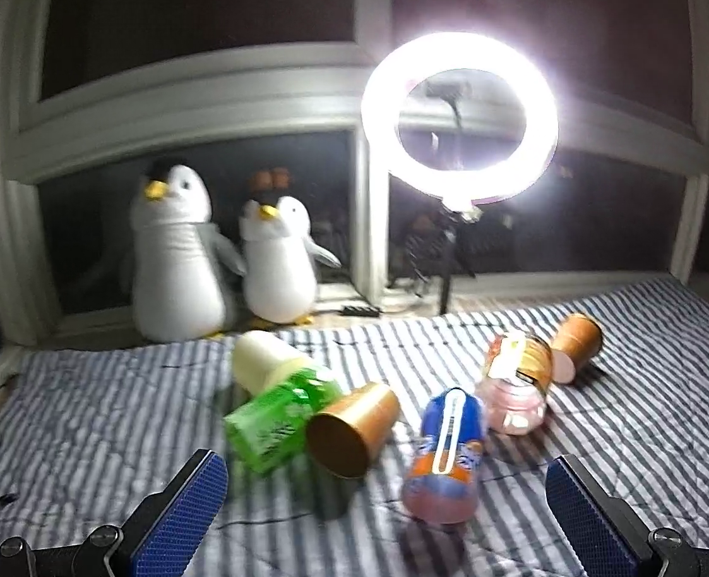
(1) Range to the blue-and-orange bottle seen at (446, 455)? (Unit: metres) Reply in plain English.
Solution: 0.287m.
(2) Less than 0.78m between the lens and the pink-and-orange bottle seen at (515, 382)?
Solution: yes
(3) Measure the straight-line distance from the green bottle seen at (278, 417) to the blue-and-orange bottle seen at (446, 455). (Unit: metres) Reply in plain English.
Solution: About 0.161m apart.
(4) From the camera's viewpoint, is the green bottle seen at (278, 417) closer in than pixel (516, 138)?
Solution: yes
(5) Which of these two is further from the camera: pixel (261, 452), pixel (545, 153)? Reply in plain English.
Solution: The farther one is pixel (545, 153).
